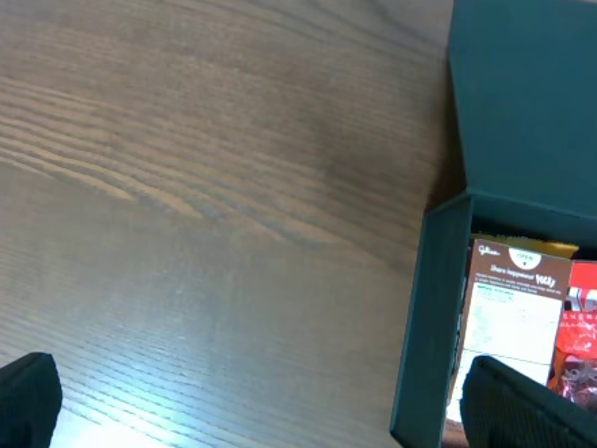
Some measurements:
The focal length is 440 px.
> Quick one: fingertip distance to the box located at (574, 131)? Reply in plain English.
Straight-line range from the fingertips to the box located at (574, 131): 375 mm.
